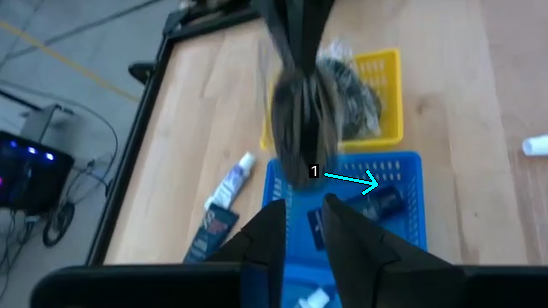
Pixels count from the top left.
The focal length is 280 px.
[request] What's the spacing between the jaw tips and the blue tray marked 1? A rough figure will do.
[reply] 9 in
